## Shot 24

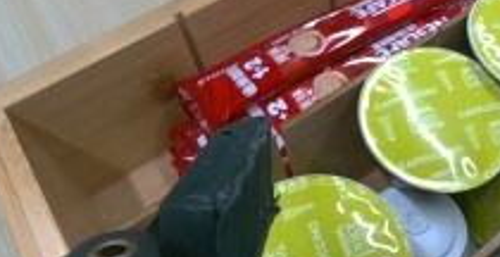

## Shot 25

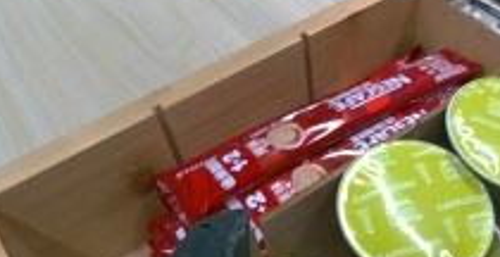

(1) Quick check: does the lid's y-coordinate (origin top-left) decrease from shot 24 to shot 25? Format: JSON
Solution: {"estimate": "no"}
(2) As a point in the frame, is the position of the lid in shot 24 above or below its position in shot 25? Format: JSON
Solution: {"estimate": "above"}
